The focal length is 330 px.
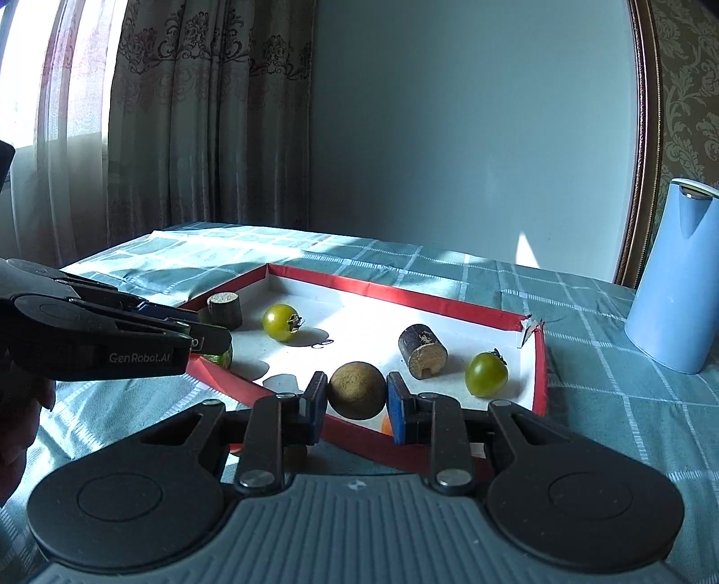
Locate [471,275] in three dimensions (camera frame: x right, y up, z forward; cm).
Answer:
(18.2, 3.7, 51.1)

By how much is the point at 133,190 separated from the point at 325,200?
77.0 centimetres

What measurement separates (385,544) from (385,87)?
1299mm

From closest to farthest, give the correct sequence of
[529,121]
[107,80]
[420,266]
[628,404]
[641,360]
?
[628,404], [641,360], [420,266], [107,80], [529,121]

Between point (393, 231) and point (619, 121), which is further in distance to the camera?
point (393, 231)

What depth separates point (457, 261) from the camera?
573 mm

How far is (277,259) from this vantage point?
52.5 centimetres

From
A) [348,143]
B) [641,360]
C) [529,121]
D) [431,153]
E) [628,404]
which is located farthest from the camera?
[348,143]

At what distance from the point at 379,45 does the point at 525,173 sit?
72.4 cm

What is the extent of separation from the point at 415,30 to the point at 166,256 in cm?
111.3

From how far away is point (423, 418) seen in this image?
9.4 centimetres

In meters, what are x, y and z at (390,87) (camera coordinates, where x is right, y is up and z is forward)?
(0.127, 0.765, 1.043)

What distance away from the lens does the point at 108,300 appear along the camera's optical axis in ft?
0.530

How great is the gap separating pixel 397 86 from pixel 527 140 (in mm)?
497

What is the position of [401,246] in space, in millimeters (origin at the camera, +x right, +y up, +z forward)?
(87, 98, 623)

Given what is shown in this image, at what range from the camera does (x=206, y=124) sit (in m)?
0.903

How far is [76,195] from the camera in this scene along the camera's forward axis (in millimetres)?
687

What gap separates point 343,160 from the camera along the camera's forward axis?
125.0 cm

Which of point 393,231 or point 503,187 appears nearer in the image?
point 503,187

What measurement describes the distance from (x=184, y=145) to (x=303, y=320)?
83.7 cm

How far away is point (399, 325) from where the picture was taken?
0.345 m

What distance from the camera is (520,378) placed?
0.267m

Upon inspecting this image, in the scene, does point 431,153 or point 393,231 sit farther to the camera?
point 393,231
